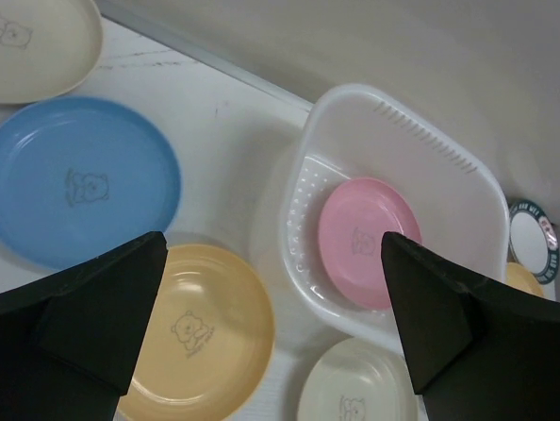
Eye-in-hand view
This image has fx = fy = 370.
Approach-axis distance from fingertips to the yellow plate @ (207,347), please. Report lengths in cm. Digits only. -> 5.5
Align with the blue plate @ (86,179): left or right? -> left
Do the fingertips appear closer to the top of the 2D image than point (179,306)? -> yes
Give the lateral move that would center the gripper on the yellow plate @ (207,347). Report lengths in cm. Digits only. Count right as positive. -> -9.3
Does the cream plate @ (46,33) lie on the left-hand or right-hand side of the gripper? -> left
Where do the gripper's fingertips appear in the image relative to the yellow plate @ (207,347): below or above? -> above
